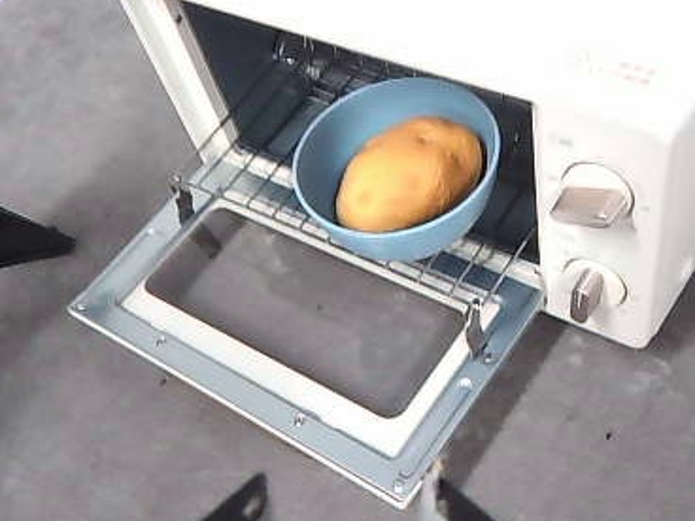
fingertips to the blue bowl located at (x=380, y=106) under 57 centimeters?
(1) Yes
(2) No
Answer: 1
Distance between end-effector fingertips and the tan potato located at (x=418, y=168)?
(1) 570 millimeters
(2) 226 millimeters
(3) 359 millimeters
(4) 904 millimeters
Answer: 3
